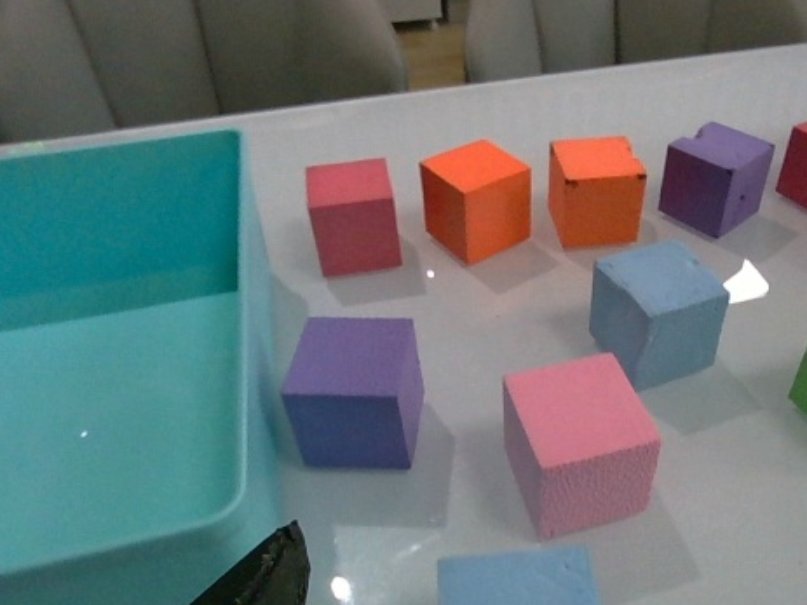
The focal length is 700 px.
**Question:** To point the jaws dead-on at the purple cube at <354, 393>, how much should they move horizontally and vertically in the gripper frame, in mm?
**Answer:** 82 millimeters left, then 110 millimeters down.

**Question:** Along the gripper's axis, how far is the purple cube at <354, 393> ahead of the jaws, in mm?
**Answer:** 210 millimeters.

